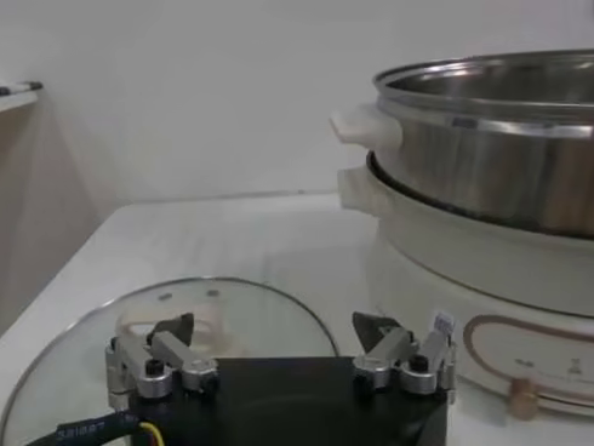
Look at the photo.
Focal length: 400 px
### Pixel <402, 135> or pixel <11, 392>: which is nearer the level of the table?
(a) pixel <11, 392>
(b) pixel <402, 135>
a

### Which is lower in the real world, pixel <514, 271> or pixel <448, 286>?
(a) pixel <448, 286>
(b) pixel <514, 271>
a

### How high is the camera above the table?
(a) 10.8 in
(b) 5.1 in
a

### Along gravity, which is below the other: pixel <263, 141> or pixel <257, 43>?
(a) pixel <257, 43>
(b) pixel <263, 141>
b

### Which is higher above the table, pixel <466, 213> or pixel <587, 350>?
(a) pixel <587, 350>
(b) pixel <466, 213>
b

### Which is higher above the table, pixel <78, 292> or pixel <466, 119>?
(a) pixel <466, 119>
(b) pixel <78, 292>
a

